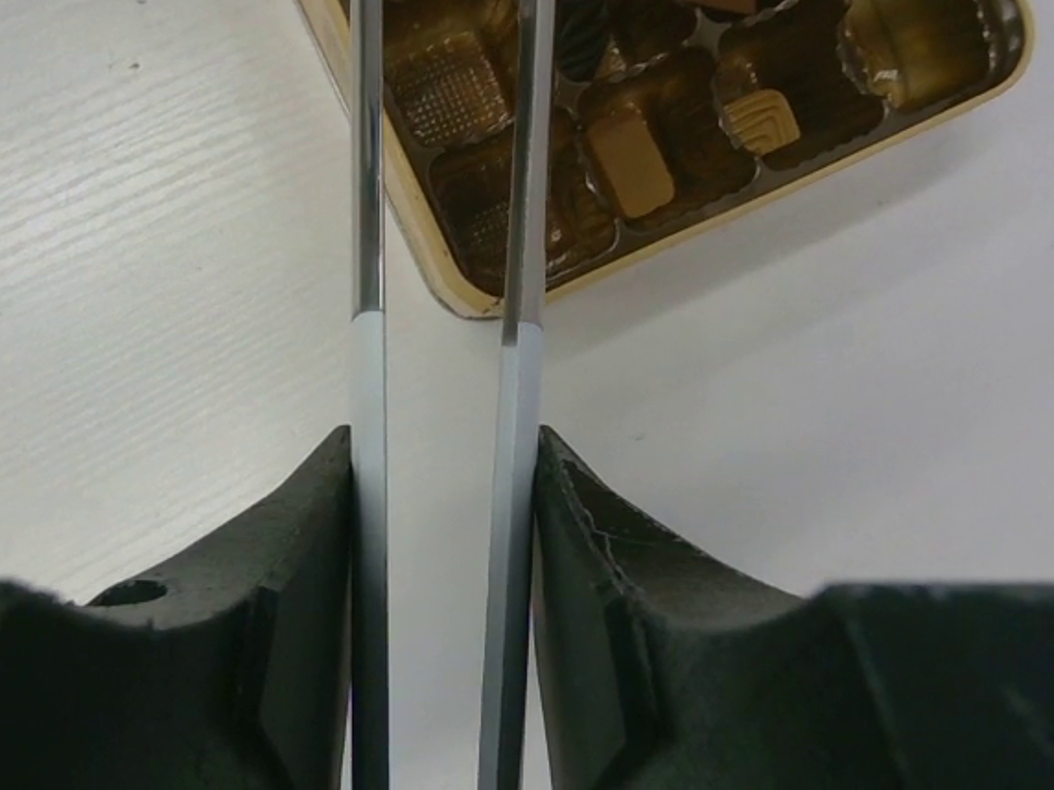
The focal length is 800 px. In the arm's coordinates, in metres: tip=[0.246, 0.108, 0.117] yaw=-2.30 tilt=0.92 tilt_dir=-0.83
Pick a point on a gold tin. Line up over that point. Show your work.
Gold tin: at (730, 104)
Going straight down, the gripper lands at: (403, 412)
Gap right in the picture ≈ 0.096 m
Gap up in the picture ≈ 0.094 m
Picture right, in the arm's axes = (cos(yaw), sin(yaw)) = (cos(-2.30), sin(-2.30)) = (-0.666, -0.746)
Picture up, in the arm's axes = (-sin(yaw), cos(yaw)) = (0.746, -0.666)
Move = gap right · picture right + gap up · picture up = 0.096 · (-0.666, -0.746) + 0.094 · (0.746, -0.666) = (0.006, -0.134) m
New position = tip + move = (0.246, 0.108) + (0.006, -0.134) = (0.252, -0.026) m
Distance to move = √(0.006² + (-0.134)²) = 0.134 m
Lined up already (within 0.02 m)? 0.134 ≥ 0.02, so no
